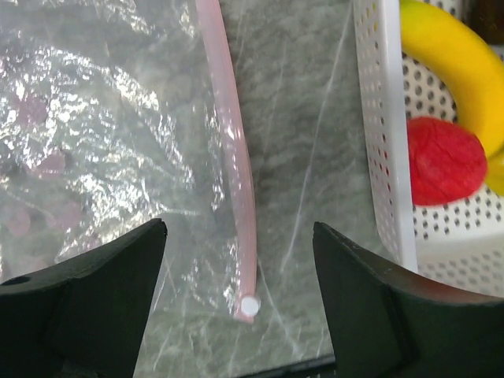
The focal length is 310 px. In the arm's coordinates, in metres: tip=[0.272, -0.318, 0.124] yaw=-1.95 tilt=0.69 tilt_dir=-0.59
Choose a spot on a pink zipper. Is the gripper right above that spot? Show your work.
Pink zipper: pixel (235, 157)
Spot straight below the gripper: (222, 185)
Offset right in the image ≈ 0.010 m
Offset up in the image ≈ 0.022 m
Image right, in the arm's axes = (cos(yaw), sin(yaw)) = (cos(-1.95), sin(-1.95)) = (-0.370, -0.929)
Image up, in the arm's axes = (-sin(yaw), cos(yaw)) = (0.929, -0.370)
Move = offset right * image right + offset up * image up = 0.010 * (-0.370, -0.929) + 0.022 * (0.929, -0.370) = (0.017, -0.017) m
New position = tip + move = (0.272, -0.318) + (0.017, -0.017) = (0.289, -0.335) m
Distance to move = sqrt(0.017^2 + (-0.017)^2) = 0.024 m
Lined up (within 0.02 m)? 0.024 >= 0.02, so no
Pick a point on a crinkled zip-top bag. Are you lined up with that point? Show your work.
Crinkled zip-top bag: pixel (95, 118)
Spot straight below the gripper: (222, 185)
Offset right in the image ≈ -0.094 m
Offset up in the image ≈ 0.053 m
Image right, in the arm's axes = (cos(yaw), sin(yaw)) = (cos(-1.95), sin(-1.95)) = (-0.370, -0.929)
Image up, in the arm's axes = (-sin(yaw), cos(yaw)) = (0.929, -0.370)
Move = offset right * image right + offset up * image up = -0.094 * (-0.370, -0.929) + 0.053 * (0.929, -0.370) = (0.084, 0.068) m
New position = tip + move = (0.272, -0.318) + (0.084, 0.068) = (0.356, -0.250) m
Distance to move = sqrt(0.084^2 + 0.068^2) = 0.108 m
Lined up (within 0.02 m)? 0.108 >= 0.02, so no
